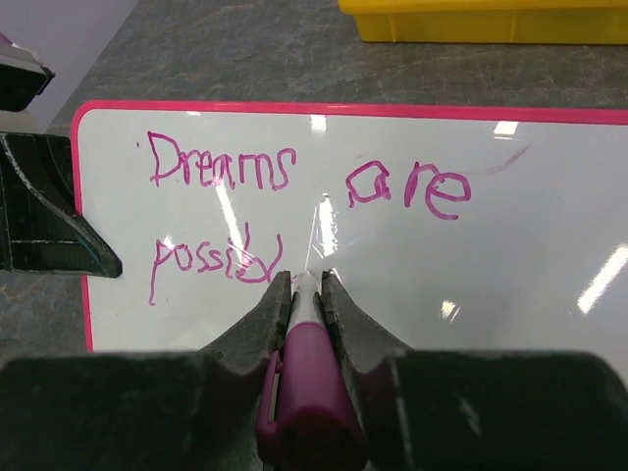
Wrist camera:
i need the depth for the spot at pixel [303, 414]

6.6 centimeters

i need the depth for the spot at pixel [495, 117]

16.3 centimeters

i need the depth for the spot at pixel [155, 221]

25.5 centimeters

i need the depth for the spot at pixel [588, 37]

36.0 centimeters

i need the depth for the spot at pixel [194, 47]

59.2 centimeters

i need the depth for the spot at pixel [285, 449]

6.7 centimeters

